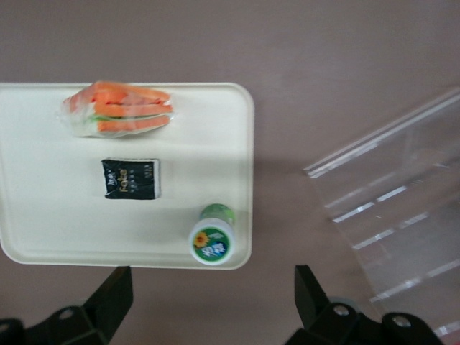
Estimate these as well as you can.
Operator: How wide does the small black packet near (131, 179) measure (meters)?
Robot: 0.072 meters
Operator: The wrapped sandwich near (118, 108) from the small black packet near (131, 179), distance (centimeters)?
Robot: 10.6 centimeters
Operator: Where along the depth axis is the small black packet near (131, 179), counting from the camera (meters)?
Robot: 0.369 meters
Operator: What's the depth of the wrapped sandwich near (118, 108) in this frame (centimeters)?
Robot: 29.9 centimeters
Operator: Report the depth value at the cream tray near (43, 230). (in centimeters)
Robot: 42.2 centimeters
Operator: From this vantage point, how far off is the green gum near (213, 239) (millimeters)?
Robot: 325 millimeters
